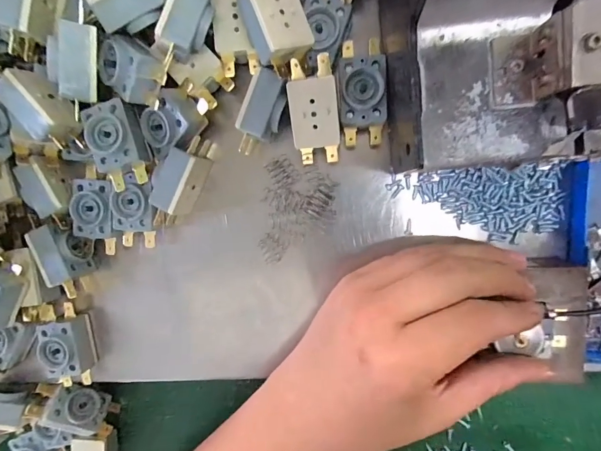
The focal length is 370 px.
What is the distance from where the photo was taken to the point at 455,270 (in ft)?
0.544

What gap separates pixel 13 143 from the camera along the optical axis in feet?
0.713

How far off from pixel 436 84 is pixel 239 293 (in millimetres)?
169

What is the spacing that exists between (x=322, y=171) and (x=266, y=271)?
0.236 feet

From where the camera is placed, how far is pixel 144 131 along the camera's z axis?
21.8cm

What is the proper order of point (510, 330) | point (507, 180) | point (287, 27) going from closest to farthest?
1. point (510, 330)
2. point (287, 27)
3. point (507, 180)

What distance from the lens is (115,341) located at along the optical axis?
0.264 m

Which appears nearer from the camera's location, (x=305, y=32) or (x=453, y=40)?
(x=453, y=40)

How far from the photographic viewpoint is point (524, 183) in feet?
0.696

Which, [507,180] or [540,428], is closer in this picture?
[507,180]

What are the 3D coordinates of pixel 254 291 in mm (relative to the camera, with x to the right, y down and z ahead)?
(-30, 43, 242)

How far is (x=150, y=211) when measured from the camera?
227mm

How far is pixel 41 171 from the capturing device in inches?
8.95

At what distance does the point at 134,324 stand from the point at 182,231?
2.96 inches

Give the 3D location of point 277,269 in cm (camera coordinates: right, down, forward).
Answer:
(-1.5, 2.8, 23.5)

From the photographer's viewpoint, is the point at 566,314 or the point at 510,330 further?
the point at 566,314

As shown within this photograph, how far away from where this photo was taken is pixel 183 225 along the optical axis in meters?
0.247

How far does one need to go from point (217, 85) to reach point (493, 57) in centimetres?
14.7

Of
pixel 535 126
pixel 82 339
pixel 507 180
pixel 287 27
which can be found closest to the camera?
pixel 535 126

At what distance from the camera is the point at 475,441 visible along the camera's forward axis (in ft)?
0.847

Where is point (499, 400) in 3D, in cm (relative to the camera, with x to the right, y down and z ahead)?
(13.6, 12.0, 25.6)

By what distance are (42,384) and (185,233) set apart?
15.8cm

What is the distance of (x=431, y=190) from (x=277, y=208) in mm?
94
